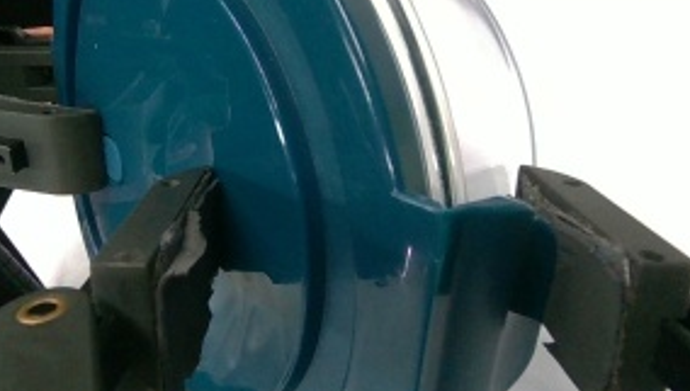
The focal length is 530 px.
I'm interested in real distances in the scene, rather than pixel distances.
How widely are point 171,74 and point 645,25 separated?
0.516 ft

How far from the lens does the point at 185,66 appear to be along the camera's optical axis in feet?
0.312

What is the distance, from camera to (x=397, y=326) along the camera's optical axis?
6.8 centimetres

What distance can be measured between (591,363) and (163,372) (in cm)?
5.7

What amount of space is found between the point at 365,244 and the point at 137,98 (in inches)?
3.01

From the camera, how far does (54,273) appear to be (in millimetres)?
376

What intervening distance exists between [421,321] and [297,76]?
0.119ft

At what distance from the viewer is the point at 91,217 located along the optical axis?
0.567 ft

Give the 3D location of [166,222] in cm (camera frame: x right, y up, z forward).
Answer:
(-2.5, -0.4, 7.3)

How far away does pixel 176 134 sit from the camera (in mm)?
105

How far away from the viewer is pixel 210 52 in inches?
3.49

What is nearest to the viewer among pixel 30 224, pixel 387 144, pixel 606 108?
pixel 387 144

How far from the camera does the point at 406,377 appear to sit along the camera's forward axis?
0.069 m

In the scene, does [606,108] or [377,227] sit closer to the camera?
[377,227]

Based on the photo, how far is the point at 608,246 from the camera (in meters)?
0.072

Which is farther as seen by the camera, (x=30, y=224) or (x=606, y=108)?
(x=30, y=224)

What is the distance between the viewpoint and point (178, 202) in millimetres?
79

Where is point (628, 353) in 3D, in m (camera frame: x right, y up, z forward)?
(0.036, -0.020, 0.070)

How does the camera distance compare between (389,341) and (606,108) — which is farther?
(606,108)

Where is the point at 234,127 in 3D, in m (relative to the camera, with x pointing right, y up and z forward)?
(-0.019, 0.011, 0.087)

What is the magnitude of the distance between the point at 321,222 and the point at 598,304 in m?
0.039

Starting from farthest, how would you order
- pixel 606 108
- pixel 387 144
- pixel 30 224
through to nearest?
pixel 30 224
pixel 606 108
pixel 387 144
